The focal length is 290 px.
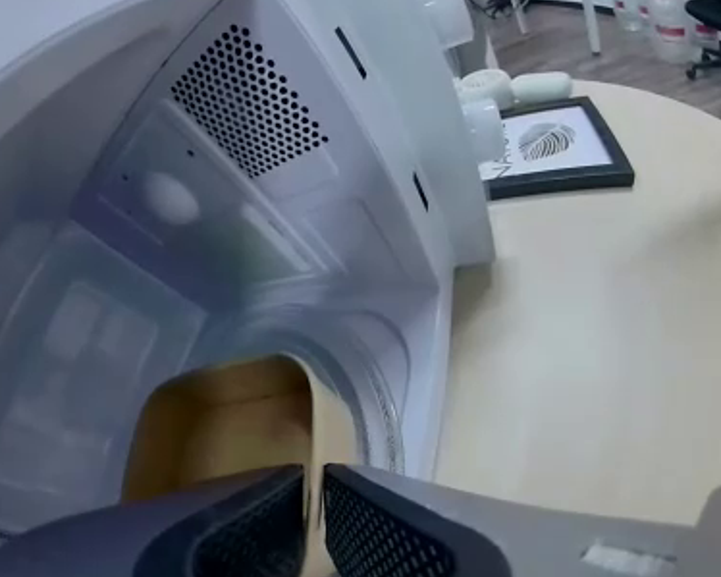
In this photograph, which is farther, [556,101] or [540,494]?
[556,101]

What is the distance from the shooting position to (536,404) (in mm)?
171

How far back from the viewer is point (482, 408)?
0.608 feet

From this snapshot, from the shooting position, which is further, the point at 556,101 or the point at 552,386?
the point at 556,101

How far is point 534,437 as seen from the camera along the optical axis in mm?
160

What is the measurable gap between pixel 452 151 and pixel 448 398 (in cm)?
16.2

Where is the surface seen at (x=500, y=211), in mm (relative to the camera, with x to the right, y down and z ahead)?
(138, -77, 279)

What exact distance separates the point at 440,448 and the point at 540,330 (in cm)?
11.0

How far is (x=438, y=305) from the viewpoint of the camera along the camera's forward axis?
7.63 inches

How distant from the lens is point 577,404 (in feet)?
0.52

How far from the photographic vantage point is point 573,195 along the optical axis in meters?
0.25

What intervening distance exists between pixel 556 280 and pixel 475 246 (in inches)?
2.85

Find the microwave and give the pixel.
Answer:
(286, 110)

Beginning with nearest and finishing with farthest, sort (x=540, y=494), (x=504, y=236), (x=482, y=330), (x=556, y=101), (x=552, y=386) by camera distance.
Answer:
1. (x=540, y=494)
2. (x=552, y=386)
3. (x=482, y=330)
4. (x=504, y=236)
5. (x=556, y=101)

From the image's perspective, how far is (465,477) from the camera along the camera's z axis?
0.534ft

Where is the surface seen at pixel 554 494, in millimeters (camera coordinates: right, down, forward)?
(119, 117, 134)

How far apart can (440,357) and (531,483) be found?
97 millimetres

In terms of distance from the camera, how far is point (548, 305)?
0.21 m

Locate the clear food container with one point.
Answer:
(211, 437)
